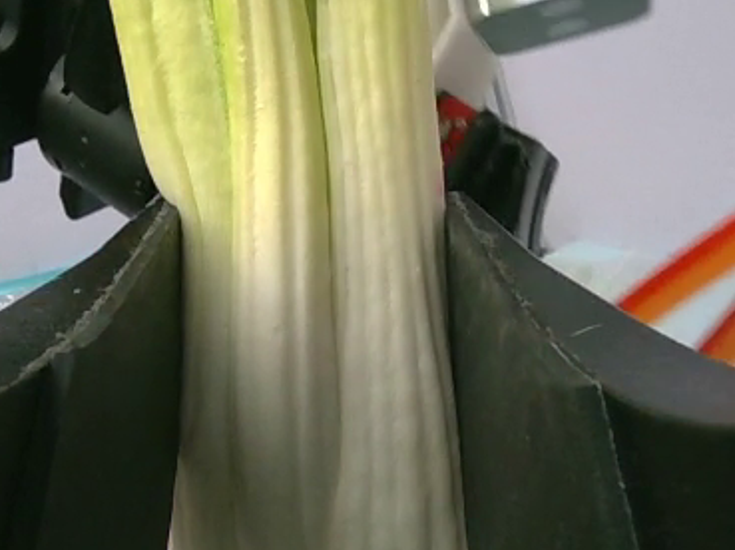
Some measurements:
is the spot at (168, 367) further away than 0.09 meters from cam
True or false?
true

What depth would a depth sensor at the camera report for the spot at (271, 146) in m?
Depth: 0.123 meters.

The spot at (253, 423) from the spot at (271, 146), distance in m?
About 0.043 meters apart.

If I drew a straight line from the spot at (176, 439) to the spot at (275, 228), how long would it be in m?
About 0.038 meters.

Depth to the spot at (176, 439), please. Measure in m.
That's 0.128 meters.

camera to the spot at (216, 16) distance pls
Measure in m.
About 0.128 meters from the camera.

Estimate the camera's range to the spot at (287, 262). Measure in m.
0.122 meters.

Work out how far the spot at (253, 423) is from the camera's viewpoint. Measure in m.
Approximately 0.123 meters.

